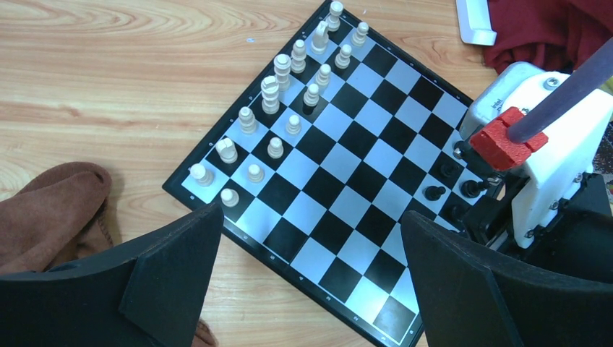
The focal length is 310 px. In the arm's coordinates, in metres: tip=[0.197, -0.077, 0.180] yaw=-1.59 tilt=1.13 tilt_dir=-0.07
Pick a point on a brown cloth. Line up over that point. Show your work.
Brown cloth: at (50, 210)
Going straight down, the gripper lands at: (292, 236)
Gap right in the picture ≈ -0.207 m
Gap up in the picture ≈ 0.014 m
Picture right, in the arm's axes = (cos(yaw), sin(yaw)) = (cos(-1.59), sin(-1.59)) = (-0.019, -1.000)
Picture up, in the arm's axes = (-sin(yaw), cos(yaw)) = (1.000, -0.019)
Move = gap right × picture right + gap up × picture up = -0.207 × (-0.019, -1.000) + 0.014 × (1.000, -0.019) = (0.018, 0.207) m
New position = tip + move = (0.197, -0.077) + (0.018, 0.207) = (0.215, 0.130) m
Length of the move = √(0.018² + 0.207²) = 0.208 m
Lined up already (within 0.02 m)? 0.208 ≥ 0.02, so no
